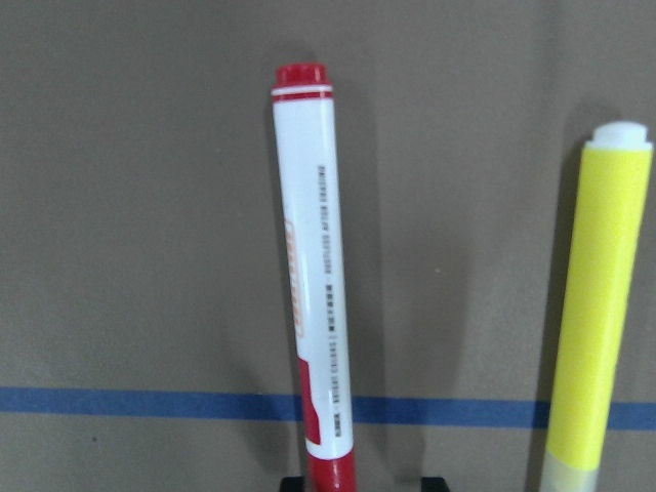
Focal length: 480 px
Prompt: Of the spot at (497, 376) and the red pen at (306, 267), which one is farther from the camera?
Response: The spot at (497, 376).

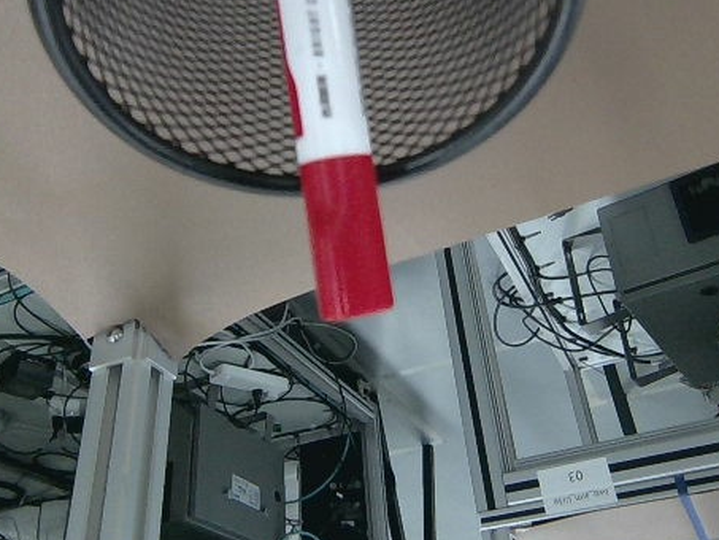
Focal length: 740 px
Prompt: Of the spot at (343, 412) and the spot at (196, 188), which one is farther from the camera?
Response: The spot at (343, 412).

